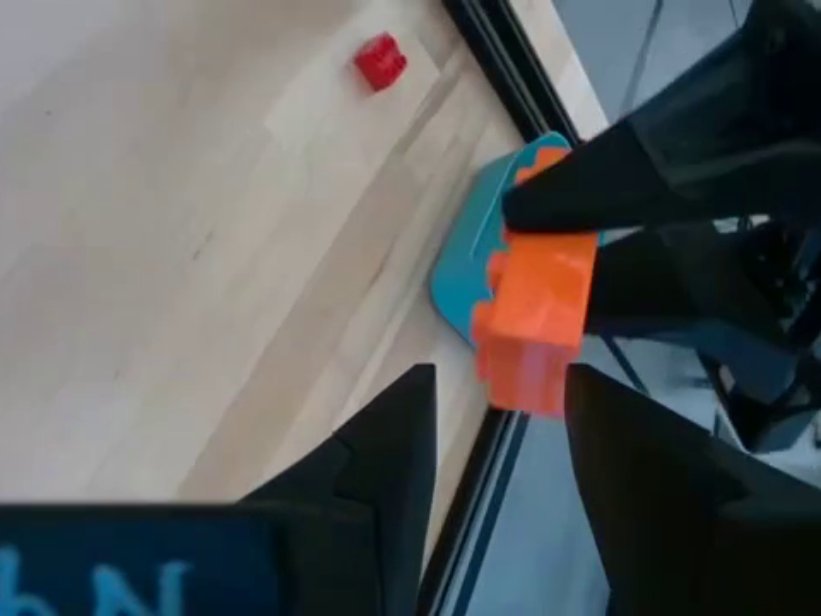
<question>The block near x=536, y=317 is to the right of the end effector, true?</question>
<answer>Yep</answer>
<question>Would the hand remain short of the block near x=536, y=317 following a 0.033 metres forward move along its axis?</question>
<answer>Nope</answer>
